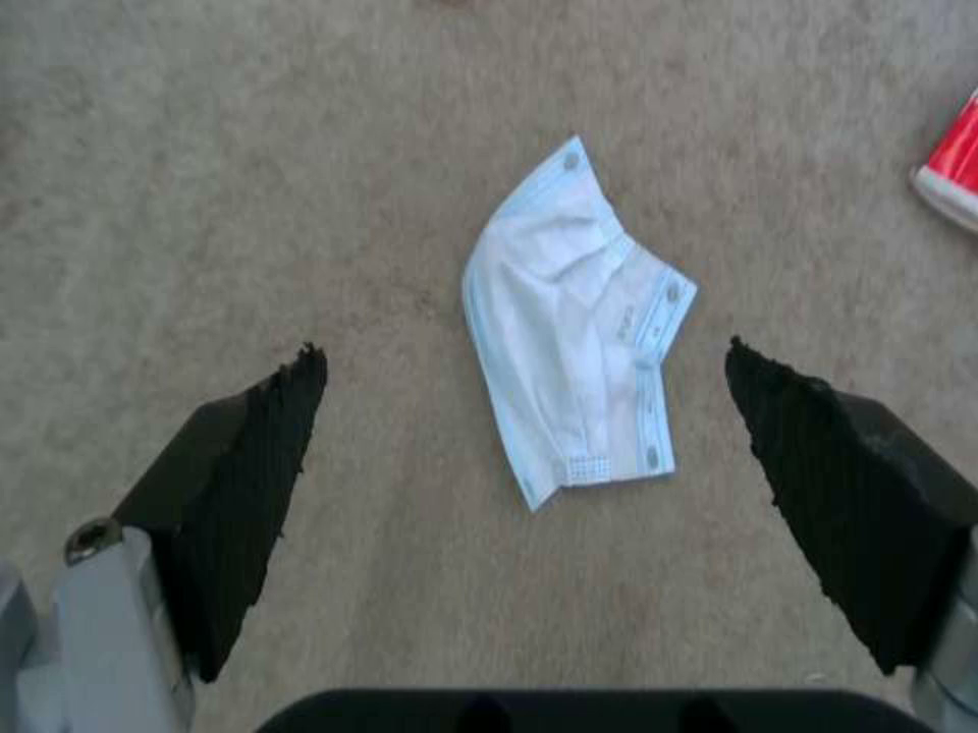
**Grasp planning: width of the face mask (centimetres)? Roughly is fine. Digits only.**
11

